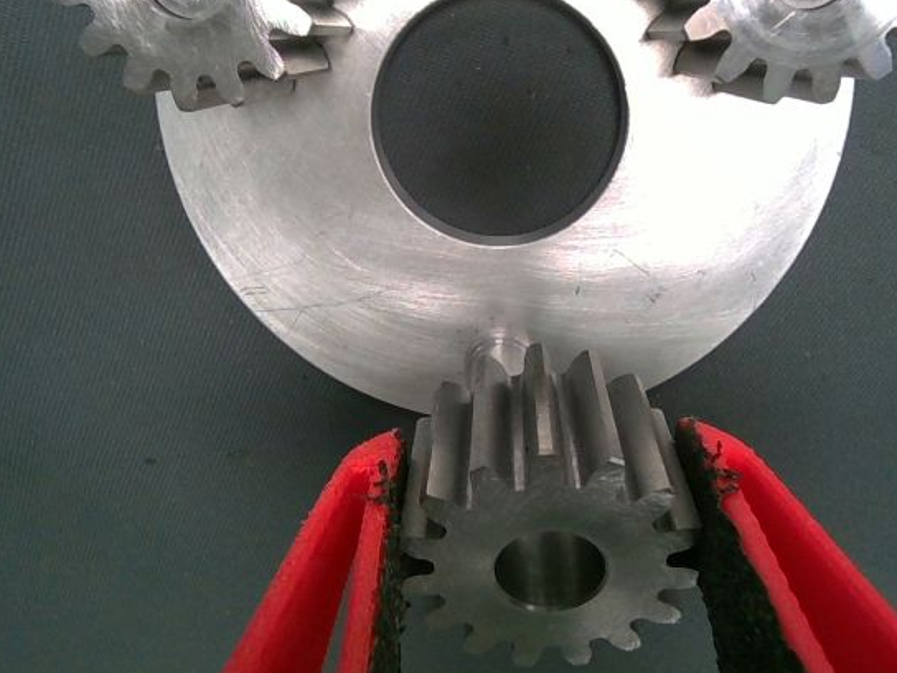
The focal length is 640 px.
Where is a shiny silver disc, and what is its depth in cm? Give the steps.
Position in the image: (701, 220)
Endpoints: (345, 12), (738, 324)
Apparent size = √((738 − 345)² + (324 − 12)²) = 502 px
Physical size ≈ 10.1 cm
Distance from the camera = focal length × physical size ÷ apparent size = 640 × 10.1 ÷ 502 = 12.9 cm
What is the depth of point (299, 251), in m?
0.134
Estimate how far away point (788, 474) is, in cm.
15.4
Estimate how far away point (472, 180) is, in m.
0.133
